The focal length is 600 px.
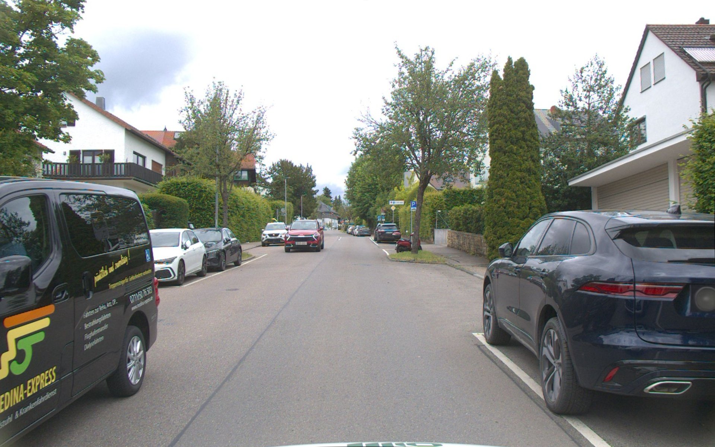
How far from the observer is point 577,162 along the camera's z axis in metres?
23.1

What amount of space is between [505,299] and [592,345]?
2620 millimetres

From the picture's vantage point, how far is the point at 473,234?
2882 centimetres

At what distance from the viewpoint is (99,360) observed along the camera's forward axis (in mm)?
4592

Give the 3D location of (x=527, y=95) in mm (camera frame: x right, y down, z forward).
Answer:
(6263, -4534, 23016)

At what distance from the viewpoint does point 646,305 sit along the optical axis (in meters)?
3.95

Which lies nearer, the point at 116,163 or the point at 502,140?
the point at 502,140

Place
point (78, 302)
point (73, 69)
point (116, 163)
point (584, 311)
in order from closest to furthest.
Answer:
point (78, 302), point (584, 311), point (73, 69), point (116, 163)

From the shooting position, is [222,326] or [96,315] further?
[222,326]

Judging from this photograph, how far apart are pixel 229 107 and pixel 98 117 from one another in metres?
21.7

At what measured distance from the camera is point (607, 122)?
75.9 ft

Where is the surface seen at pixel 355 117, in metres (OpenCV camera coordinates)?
(-0.35, -4.51, 27.93)

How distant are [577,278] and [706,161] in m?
5.31

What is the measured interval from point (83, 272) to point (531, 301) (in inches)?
164

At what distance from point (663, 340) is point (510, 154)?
63.3 feet

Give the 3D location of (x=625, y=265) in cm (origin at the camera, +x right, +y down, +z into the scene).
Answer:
(190, 32, 438)

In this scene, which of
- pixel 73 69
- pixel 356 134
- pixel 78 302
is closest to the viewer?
pixel 78 302

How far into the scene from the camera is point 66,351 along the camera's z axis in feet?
13.4

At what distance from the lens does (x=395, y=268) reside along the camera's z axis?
2157 cm

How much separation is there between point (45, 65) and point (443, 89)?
16.0 m

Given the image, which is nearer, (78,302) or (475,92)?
(78,302)

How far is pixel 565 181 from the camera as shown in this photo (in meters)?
23.5

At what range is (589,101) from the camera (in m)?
24.0
